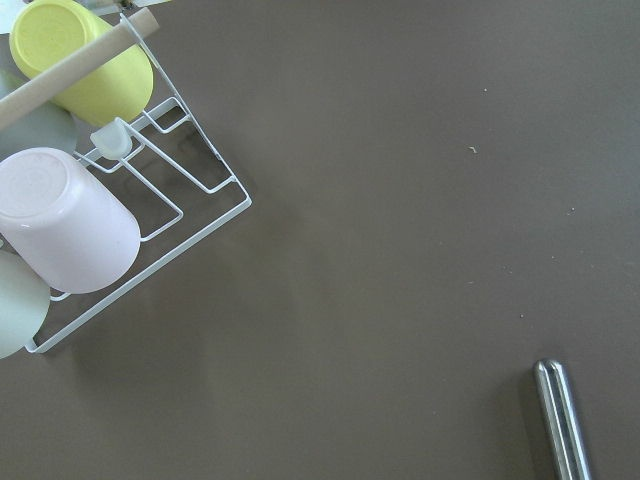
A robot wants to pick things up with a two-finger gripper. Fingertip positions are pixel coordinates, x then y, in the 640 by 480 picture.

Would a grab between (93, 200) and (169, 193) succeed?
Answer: No

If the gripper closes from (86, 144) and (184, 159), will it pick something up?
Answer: Yes

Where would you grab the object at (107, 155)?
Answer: [[95, 153], [169, 145]]

